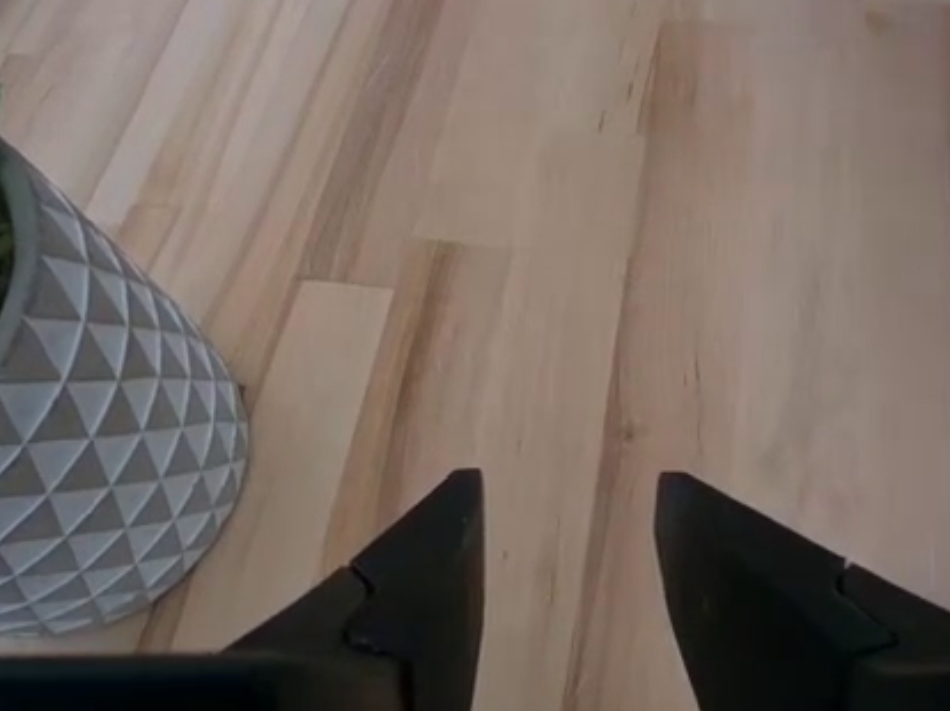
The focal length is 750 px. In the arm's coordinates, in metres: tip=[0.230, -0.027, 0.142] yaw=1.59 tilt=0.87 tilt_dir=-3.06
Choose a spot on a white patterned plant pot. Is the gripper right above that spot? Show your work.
White patterned plant pot: pixel (42, 512)
Where the gripper would land: (569, 672)
Offset right in the picture: about -0.136 m
Offset up in the picture: about 0.028 m
Picture right, in the arm's axes = (cos(yaw), sin(yaw)) = (cos(1.59), sin(1.59)) = (-0.019, 1.000)
Picture up, in the arm's axes = (-sin(yaw), cos(yaw)) = (-1.000, -0.019)
Move = offset right * picture right + offset up * picture up = -0.136 * (-0.019, 1.000) + 0.028 * (-1.000, -0.019) = (-0.025, -0.137) m
Goal = tip + move = (0.230, -0.027) + (-0.025, -0.137) = (0.205, -0.164) m
Length of the move = sqrt((-0.025)^2 + (-0.137)^2) = 0.139 m
Lined up (within 0.02 m)? 0.139 >= 0.02, so no
